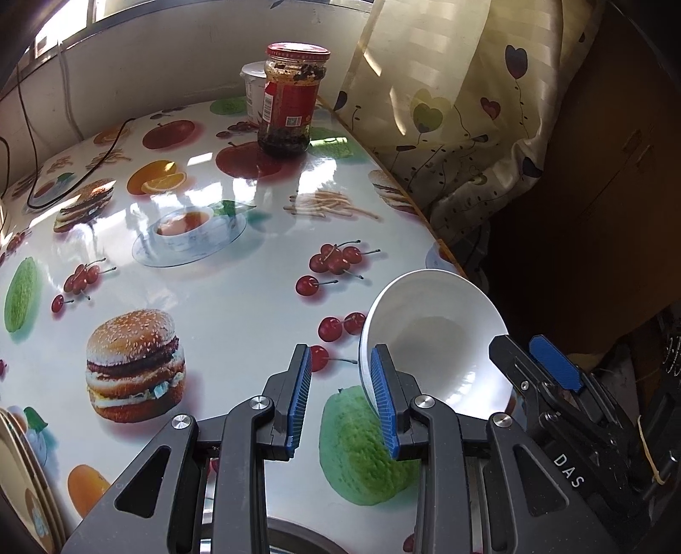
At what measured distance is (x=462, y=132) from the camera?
361 mm

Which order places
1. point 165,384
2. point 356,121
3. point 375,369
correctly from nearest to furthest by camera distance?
1. point 375,369
2. point 165,384
3. point 356,121

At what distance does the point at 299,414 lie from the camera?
8.1 cm

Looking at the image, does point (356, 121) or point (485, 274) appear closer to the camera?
point (356, 121)

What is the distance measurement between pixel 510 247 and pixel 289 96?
76.4cm

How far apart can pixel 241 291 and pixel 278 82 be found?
0.676 ft

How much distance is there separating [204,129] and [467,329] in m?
0.39

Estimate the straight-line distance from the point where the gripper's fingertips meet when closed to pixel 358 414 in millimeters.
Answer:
65

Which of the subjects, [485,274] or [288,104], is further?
[485,274]

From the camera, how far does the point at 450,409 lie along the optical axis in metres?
0.07

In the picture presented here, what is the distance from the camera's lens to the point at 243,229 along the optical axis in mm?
216

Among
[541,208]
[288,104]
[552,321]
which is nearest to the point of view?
[288,104]

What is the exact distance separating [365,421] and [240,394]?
0.09 meters

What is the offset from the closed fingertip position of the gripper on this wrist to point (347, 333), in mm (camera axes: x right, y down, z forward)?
(7, 1, 61)

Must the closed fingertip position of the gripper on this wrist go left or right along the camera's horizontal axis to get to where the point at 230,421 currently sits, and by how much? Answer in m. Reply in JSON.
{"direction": "left", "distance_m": 0.033}

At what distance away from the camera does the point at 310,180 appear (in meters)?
0.27

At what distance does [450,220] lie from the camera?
1.452 ft

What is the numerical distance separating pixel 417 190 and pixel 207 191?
1.129 feet

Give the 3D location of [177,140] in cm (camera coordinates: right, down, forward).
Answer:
(-21.7, -19.5, 26.2)

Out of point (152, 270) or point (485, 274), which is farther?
point (485, 274)

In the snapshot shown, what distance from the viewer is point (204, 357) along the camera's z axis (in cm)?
15.7

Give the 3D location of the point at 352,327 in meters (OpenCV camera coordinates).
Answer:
(0.011, 0.032, 0.195)

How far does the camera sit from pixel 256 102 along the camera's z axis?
0.878 ft

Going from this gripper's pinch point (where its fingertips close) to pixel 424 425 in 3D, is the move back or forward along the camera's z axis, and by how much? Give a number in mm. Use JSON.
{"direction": "back", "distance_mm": 61}

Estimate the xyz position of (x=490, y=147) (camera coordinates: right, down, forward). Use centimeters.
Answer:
(29.3, -26.5, 38.8)

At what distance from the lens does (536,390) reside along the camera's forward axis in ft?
0.31

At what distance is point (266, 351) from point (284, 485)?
0.308 feet
